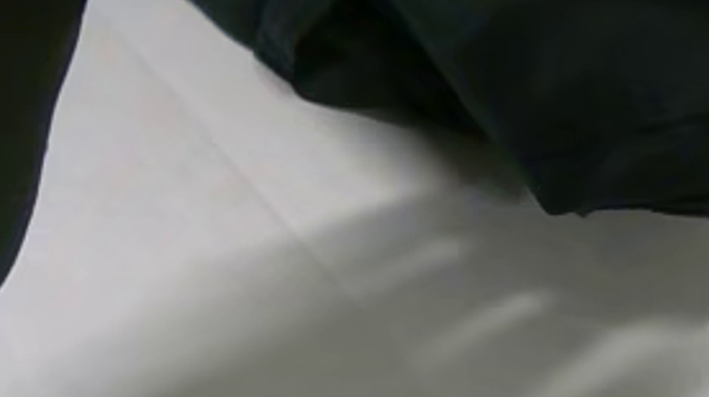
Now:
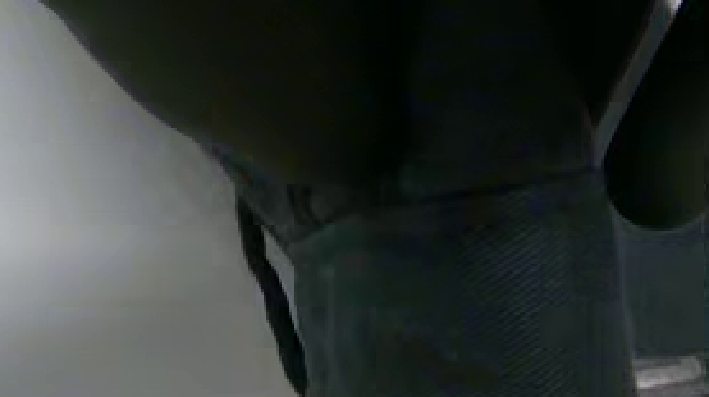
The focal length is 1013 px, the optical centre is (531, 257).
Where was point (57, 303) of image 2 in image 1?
out of view
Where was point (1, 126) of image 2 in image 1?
[197, 393]
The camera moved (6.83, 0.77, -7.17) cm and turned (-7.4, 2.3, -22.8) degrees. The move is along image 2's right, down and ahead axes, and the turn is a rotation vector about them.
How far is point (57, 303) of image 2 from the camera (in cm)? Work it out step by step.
In image 1: out of view, so can't triangulate
Depth by eye ≈ 26.7 cm
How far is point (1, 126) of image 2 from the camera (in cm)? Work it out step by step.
In image 1: (197, 393)
Lens distortion: small
Without the rotation = (197, 393) rotated by (7.4, -2.3, 22.8) degrees = (151, 116)
Shift in x = 151 - 1 = 150 px
Pixels from centre = 151 - 531 = -380 px
Depth = (focal length · move right - pixels from centre · move ahead) / shift = (1013 · 6.83 - (-380) · (-7.17)) / 150 = (6918.79 - 2724.6) / 150 = 4194.19 / 150 = 28.0 cm
